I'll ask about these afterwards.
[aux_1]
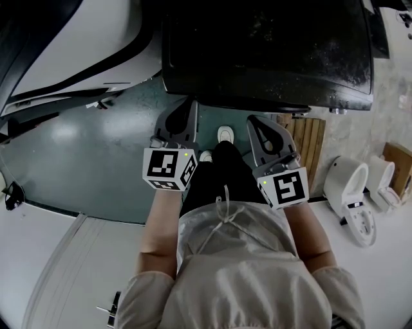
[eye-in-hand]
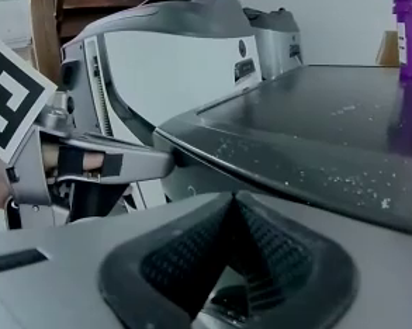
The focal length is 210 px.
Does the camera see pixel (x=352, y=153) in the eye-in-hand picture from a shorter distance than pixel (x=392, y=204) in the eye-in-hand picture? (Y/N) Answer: N.
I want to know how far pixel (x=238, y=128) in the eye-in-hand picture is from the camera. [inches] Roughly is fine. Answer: 8 inches.
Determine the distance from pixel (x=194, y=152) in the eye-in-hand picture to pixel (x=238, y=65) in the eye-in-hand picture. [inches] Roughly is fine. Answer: 18 inches.
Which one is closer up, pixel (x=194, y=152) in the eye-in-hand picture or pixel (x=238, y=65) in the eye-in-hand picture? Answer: Pixel (x=194, y=152) in the eye-in-hand picture.
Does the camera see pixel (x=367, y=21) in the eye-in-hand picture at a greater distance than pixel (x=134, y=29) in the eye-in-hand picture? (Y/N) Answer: Y.
